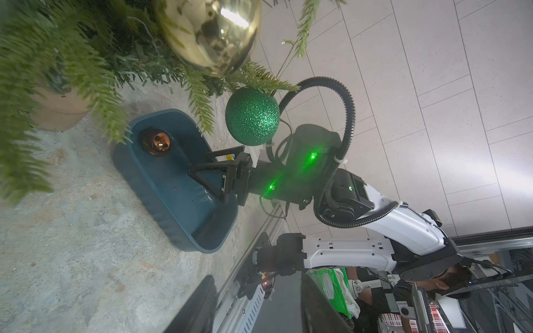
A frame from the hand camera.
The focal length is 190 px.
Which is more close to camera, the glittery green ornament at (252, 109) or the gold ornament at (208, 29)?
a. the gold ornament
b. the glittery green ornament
a. the gold ornament
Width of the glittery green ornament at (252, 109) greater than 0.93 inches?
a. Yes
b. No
a. Yes
